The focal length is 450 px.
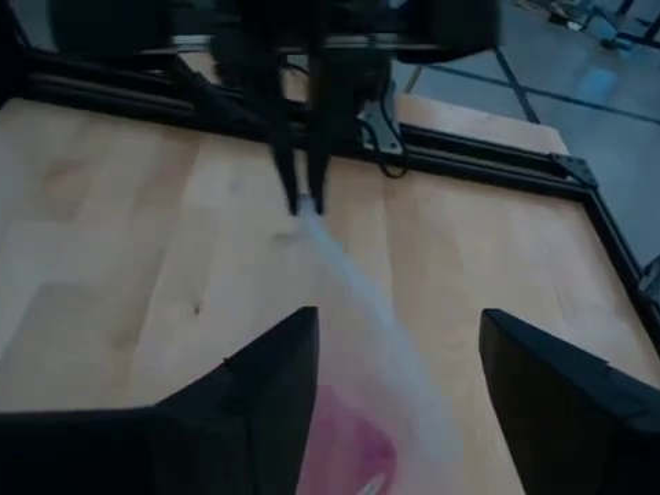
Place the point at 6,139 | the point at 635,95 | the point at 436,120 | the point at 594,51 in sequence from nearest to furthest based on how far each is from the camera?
1. the point at 6,139
2. the point at 436,120
3. the point at 635,95
4. the point at 594,51

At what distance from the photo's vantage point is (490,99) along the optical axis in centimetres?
250.3

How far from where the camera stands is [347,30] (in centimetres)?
19.6

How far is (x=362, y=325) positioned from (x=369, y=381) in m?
0.054

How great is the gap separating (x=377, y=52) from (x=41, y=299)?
320 mm

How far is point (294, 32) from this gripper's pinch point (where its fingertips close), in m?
0.142

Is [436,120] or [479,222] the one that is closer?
[479,222]

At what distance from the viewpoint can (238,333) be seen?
0.374 m

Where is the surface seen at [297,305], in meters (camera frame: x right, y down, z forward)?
(-0.028, 0.052, 0.402)

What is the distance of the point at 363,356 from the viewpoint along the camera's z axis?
38.3cm

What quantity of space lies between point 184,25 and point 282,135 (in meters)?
0.060

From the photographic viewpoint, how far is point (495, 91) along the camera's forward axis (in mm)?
2583

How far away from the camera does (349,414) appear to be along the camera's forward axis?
348 mm

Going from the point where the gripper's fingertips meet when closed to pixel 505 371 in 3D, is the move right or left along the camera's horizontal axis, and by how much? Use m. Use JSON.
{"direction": "right", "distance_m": 0.018}

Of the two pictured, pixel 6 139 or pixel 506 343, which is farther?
pixel 6 139

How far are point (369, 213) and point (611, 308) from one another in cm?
29.6

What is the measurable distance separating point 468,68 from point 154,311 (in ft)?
9.182

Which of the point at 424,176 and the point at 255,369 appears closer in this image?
the point at 255,369

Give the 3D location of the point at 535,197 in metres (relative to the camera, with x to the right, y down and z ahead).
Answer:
(0.280, -0.068, 0.590)

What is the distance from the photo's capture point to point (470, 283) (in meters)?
0.465

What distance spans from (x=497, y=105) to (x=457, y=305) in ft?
7.784

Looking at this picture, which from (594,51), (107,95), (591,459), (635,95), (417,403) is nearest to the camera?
(591,459)

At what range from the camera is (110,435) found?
0.036 m

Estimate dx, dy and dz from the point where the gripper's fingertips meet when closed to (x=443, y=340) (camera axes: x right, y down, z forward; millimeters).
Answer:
(89, 68, 303)

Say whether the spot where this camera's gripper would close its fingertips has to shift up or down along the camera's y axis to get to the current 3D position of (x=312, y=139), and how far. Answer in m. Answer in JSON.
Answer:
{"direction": "up", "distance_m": 0.070}

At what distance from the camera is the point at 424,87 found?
2.423 meters

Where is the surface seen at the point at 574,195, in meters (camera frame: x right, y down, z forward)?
(0.341, -0.072, 0.602)
